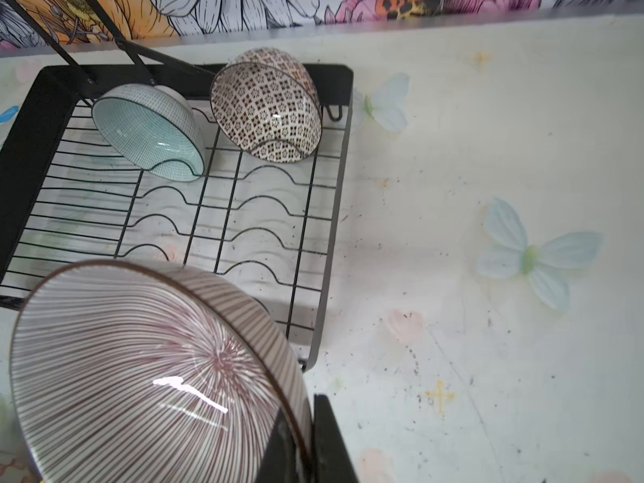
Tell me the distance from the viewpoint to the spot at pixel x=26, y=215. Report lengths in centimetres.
32.3

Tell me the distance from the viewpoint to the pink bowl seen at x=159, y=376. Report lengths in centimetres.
12.4

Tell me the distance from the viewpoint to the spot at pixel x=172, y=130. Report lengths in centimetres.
30.7

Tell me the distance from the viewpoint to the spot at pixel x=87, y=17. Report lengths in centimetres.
43.9

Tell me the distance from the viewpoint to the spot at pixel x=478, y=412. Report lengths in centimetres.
24.6

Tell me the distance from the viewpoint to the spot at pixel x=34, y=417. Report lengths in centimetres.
9.2

